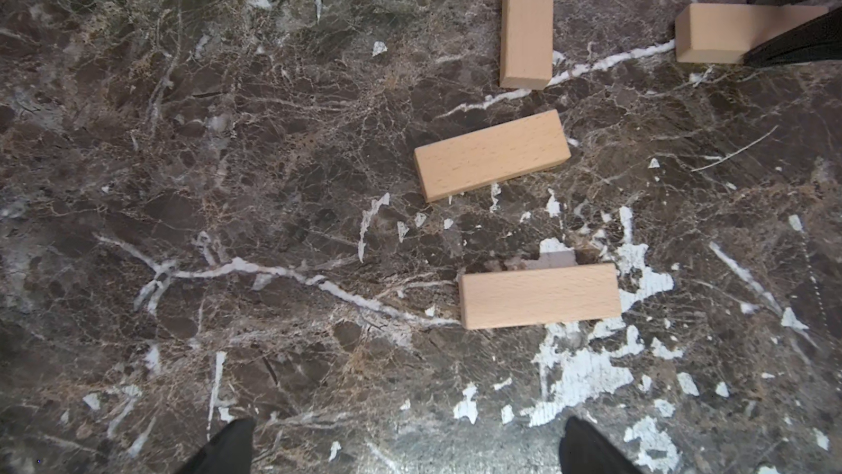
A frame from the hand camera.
Say whether the plank at column 505, row 151 is less than 7.9 cm from the pincer tips. Reply YES or NO.
NO.

